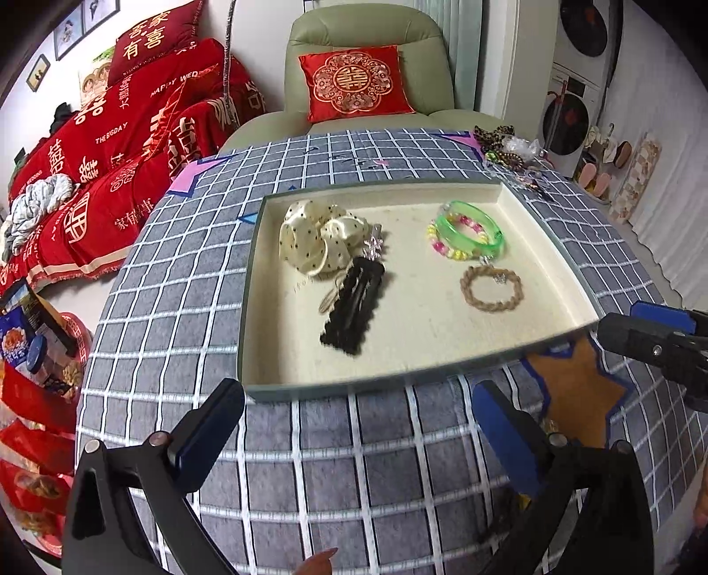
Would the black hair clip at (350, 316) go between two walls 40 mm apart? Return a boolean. True
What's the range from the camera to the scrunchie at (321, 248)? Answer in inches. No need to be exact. It's roughly 9 in from the lens.
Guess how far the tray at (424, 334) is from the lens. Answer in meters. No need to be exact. Depth: 0.20 m.
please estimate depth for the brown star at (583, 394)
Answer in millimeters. Depth: 162 mm.
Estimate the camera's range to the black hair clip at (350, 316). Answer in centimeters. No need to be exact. Somewhere near 20 cm.
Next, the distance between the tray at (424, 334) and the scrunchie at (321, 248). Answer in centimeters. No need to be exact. Roughly 11 cm in a straight line.
